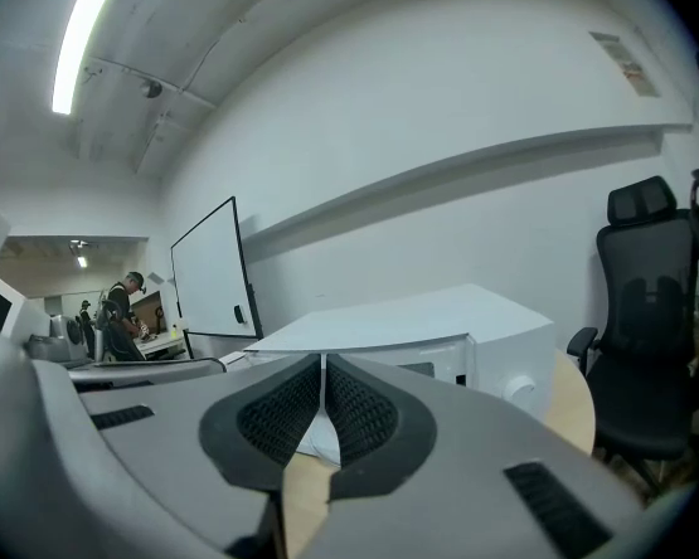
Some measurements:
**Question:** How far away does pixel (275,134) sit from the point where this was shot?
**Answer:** 0.988m

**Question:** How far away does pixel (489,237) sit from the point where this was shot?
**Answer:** 0.776m

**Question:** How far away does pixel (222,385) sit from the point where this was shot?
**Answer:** 0.063m

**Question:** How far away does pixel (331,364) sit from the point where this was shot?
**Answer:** 0.097m

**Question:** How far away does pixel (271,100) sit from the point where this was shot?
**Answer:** 0.966m

